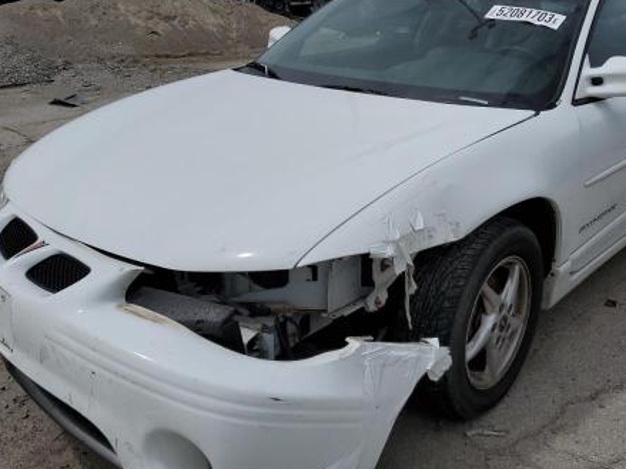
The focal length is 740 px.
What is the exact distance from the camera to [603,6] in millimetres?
3215

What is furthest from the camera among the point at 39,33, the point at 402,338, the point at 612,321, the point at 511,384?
the point at 39,33

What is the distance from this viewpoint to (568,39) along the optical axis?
9.82 ft

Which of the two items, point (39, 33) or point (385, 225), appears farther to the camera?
point (39, 33)

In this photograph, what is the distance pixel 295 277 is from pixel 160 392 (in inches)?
19.8

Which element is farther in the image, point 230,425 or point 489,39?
point 489,39

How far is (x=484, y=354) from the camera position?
2.64 m

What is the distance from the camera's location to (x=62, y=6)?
1085cm

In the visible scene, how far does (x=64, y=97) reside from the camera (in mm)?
7999

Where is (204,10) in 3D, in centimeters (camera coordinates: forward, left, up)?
(1204, 178, 368)

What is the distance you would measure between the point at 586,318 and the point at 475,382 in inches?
41.7

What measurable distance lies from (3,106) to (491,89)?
613 cm

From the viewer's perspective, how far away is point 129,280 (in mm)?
2065

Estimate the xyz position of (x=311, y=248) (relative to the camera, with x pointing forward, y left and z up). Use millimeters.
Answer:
(1963, 3, -37)

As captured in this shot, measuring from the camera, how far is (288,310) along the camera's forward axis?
210 centimetres

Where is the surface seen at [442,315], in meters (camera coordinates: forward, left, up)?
(2.25, -0.40, -0.25)

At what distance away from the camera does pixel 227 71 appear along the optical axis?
3.64 m

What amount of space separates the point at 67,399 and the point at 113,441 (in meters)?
0.19

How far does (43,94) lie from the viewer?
8214 mm

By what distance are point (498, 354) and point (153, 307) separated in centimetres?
130

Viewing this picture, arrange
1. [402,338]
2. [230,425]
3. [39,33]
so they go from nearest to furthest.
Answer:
[230,425] → [402,338] → [39,33]

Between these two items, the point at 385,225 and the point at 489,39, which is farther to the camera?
the point at 489,39

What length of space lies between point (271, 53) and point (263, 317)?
77.8 inches
